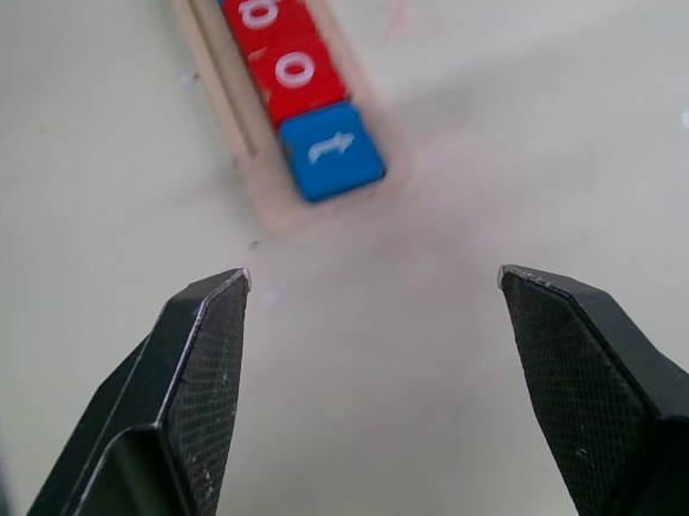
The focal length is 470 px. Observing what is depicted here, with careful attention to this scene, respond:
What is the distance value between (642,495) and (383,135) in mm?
149

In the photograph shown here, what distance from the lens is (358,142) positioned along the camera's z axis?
178 mm

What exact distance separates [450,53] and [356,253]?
9.9 cm

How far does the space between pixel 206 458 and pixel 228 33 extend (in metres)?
0.176

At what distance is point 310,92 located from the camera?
7.14 inches

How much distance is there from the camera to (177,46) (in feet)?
0.627

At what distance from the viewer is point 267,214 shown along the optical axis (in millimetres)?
172

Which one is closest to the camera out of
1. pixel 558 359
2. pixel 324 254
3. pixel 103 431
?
pixel 103 431

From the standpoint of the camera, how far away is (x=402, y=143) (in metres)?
0.184

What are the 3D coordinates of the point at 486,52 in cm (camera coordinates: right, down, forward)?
(6.1, -8.8, 19.8)

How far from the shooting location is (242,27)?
0.616ft

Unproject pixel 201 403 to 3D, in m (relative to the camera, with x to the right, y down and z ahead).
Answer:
(-0.021, 0.022, 0.069)

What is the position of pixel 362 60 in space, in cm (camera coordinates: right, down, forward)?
(0.7, -8.3, 19.4)

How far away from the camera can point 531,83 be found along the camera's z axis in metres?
0.194

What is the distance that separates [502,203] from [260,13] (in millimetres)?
126

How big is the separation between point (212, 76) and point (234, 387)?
5.63 inches

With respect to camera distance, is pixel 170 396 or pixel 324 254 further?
pixel 324 254

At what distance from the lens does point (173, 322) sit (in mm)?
70

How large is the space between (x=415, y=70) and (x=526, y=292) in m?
0.134

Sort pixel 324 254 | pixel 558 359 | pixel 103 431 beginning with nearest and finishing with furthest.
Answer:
1. pixel 103 431
2. pixel 558 359
3. pixel 324 254

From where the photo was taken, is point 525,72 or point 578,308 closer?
point 578,308

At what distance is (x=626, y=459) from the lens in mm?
61
